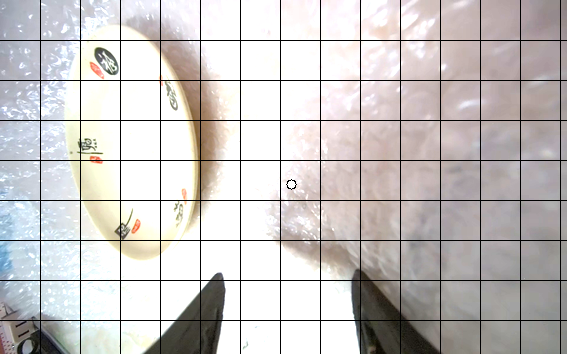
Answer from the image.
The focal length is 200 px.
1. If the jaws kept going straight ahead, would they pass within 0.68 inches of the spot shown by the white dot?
no
